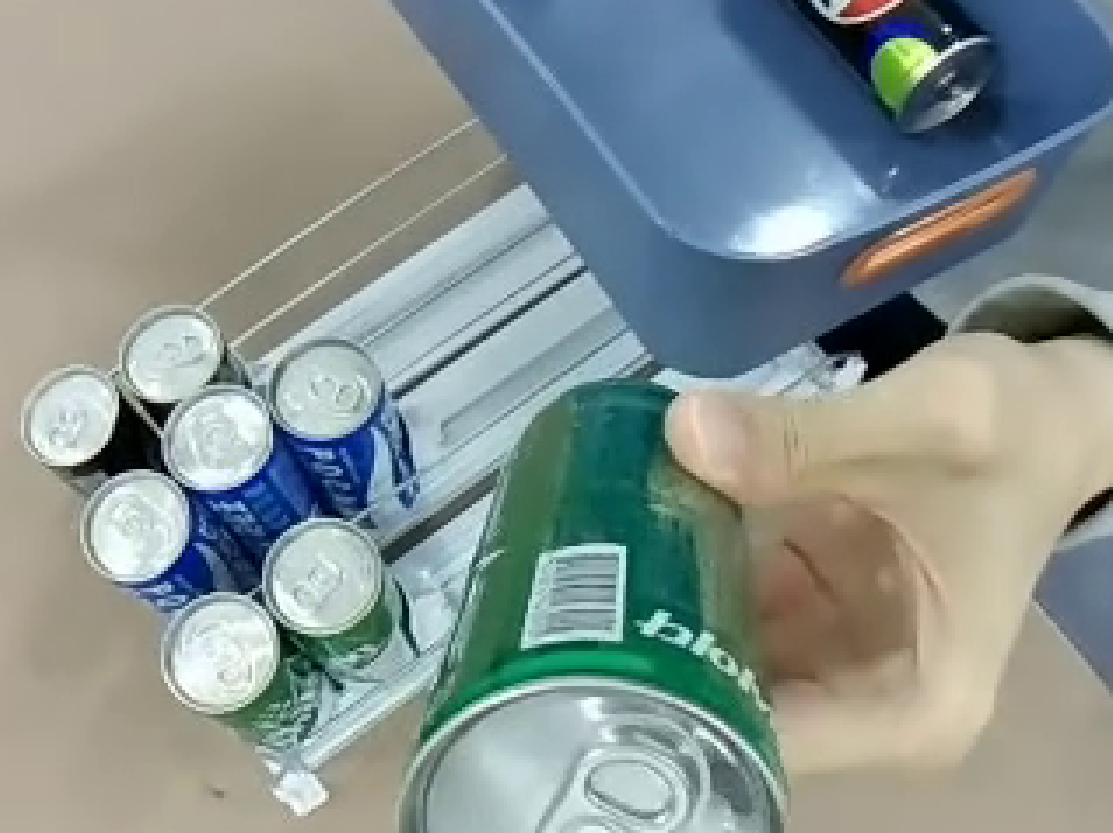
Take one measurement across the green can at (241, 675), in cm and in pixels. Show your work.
True size ≈ 4.7 cm
Endpoints: (218, 719), (271, 620)
Size in pixels = √((271 - 218)² + (719 - 620)²) = 112 px
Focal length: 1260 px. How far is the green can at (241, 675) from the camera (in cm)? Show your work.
Distance from the camera = focal length × true size / size in pixels = 1260 × 4.7 / 112 = 52.9 cm
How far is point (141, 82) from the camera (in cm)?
78.7
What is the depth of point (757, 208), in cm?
46.9
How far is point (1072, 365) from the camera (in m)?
0.280
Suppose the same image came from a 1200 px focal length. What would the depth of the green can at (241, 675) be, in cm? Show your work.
Distance from the camera = focal length × true size / size in pixels = 1200 × 4.7 / 112 = 50.4 cm
